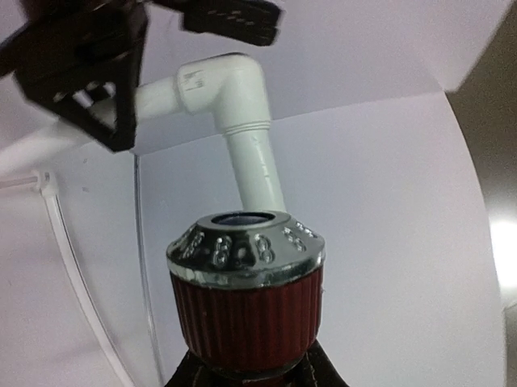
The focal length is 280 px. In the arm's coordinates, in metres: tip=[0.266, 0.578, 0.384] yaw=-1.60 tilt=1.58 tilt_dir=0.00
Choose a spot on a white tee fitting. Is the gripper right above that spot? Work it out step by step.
White tee fitting: at (224, 85)
Spot straight below the gripper: left of the image
Error right in the image ≈ -0.082 m (measured parallel to the ground, though from here the point appears right of the landing spot)
Error up in the image ≈ 0.089 m
Image right, in the arm's axes = (cos(yaw), sin(yaw)) = (cos(-1.60), sin(-1.60)) = (-0.029, -1.000)
Image up, in the arm's axes = (-sin(yaw), cos(yaw)) = (1.000, -0.029)
Move = error right · image right + error up · image up = -0.082 · (-0.029, -1.000) + 0.089 · (1.000, -0.029) = (0.091, 0.079) m
New position = tip + move = (0.266, 0.578) + (0.091, 0.079) = (0.357, 0.657) m
Distance to move = √(0.091² + 0.079²) = 0.121 m
Lined up (within 0.02 m)? 0.121 ≥ 0.02, so no
